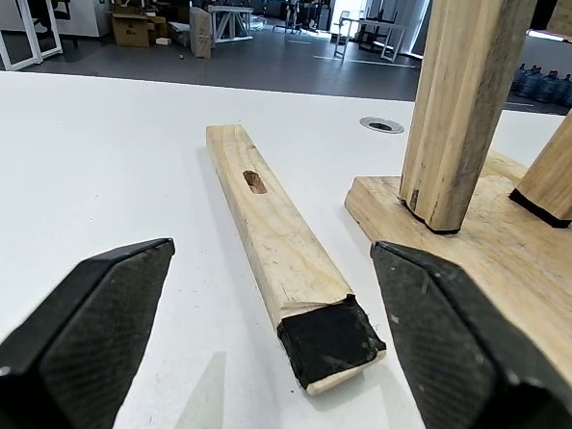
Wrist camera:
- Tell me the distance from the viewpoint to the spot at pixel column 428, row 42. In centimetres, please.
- 15.2 centimetres
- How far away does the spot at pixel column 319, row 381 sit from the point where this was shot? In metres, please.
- 0.100 metres
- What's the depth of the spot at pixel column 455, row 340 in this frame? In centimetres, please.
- 5.6 centimetres
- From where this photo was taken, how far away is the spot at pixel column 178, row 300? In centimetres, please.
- 13.9 centimetres
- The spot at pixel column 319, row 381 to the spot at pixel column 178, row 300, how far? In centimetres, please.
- 7.7 centimetres
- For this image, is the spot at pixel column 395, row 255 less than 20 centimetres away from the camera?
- yes
